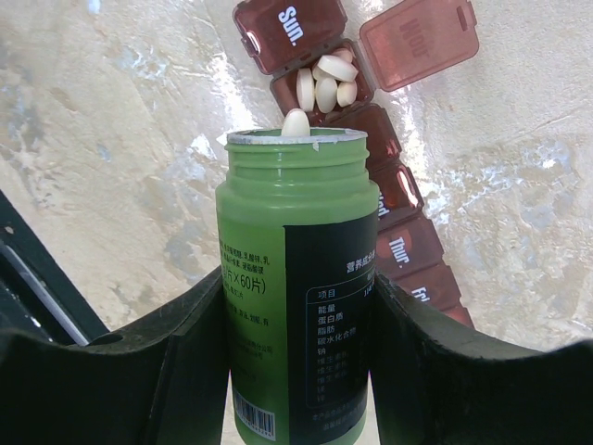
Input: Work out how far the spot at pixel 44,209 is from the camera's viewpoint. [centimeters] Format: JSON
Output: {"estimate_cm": 21.1}
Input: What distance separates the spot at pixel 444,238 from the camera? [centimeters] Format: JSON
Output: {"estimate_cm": 20.0}
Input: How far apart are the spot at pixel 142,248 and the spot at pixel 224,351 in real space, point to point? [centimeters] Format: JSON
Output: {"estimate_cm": 12.5}
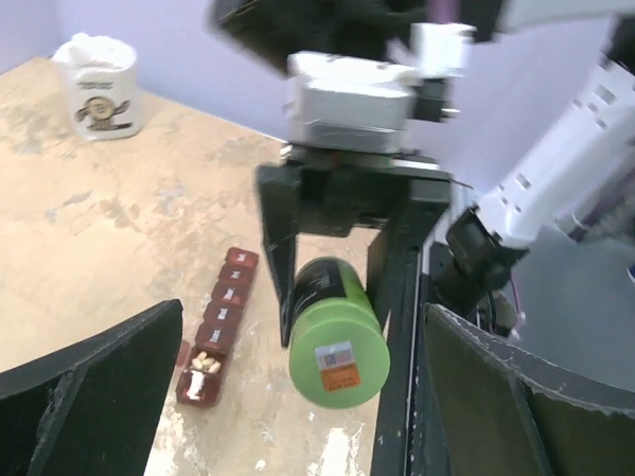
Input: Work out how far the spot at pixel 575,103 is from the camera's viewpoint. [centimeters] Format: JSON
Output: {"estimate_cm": 38.8}
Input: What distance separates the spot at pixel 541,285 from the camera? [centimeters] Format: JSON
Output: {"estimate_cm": 65.2}
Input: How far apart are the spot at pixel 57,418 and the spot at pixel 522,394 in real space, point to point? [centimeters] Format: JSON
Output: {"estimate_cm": 8.8}
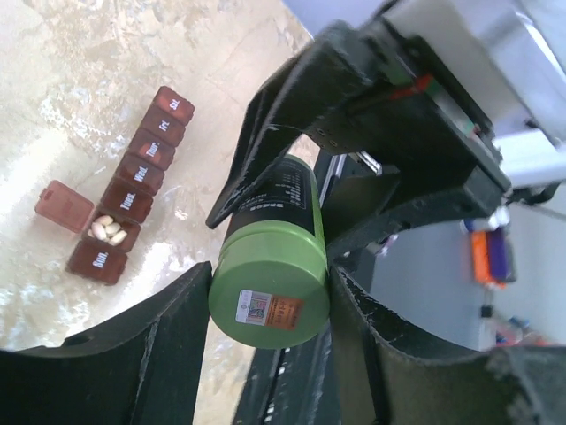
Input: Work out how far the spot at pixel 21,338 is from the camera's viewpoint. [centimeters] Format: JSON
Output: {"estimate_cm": 25.0}
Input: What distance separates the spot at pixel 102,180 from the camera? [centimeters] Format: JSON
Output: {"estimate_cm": 30.9}
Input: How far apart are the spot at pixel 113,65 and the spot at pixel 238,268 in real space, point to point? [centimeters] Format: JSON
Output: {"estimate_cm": 31.0}
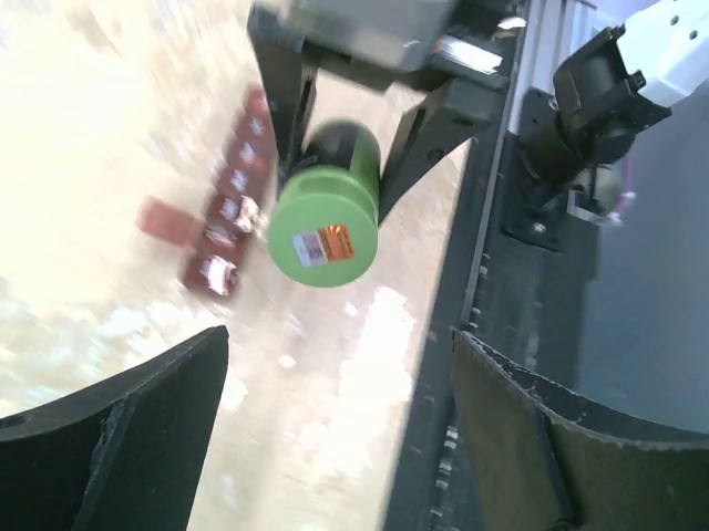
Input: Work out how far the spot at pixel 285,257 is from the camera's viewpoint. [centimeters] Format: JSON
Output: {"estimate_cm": 19.6}
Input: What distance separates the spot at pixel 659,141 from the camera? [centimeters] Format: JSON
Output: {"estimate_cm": 53.3}
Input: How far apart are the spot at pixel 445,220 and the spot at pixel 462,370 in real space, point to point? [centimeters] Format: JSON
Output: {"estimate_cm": 31.5}
